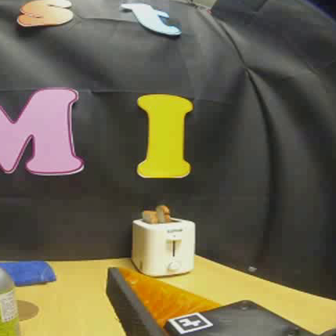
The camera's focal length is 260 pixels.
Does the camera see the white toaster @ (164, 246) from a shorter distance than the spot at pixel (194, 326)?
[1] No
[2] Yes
1
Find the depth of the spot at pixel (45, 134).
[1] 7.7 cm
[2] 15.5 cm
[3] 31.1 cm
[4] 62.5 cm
4
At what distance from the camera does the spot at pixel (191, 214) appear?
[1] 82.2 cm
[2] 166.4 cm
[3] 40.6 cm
1
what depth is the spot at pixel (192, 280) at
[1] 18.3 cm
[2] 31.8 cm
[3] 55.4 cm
3
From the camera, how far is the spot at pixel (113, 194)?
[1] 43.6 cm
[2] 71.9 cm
2
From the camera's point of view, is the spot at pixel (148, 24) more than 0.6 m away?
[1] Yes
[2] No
1
